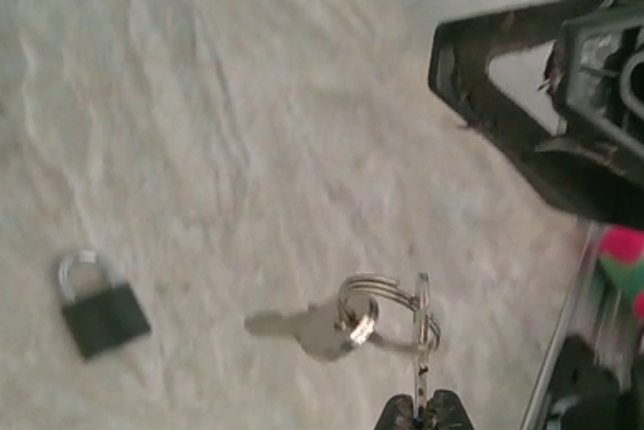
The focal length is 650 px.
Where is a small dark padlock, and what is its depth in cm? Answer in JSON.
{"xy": [104, 320], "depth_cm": 29.9}
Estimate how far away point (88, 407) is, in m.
0.288
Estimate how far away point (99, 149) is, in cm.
34.3
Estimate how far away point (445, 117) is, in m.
0.575
